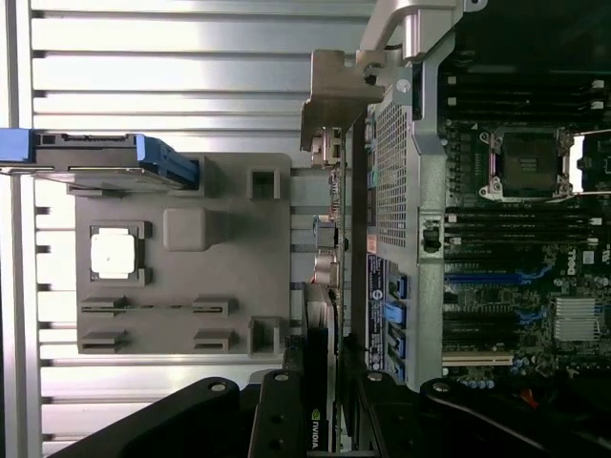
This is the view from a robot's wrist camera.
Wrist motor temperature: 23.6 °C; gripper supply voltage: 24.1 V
[request] How far does the camera sit from the spot at (50, 92)? (Unit: cm)
[reply] approx. 38.6 cm
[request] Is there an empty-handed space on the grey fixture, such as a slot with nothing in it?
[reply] Yes, there is.
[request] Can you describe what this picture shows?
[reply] A black gripper holds an NVIDIA-branded part beside an open computer chassis, with a grey fixture holding computer parts on a ribbed metal surface to the left.
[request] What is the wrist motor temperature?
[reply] 23.6 °C
[request] Determine whether the gpu at (331, 286) is positioned at a distance of less than 23 cm from the camera.
[reply] yep
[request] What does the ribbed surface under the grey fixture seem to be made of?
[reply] It seems to be made of bare metal, probably aluminium.
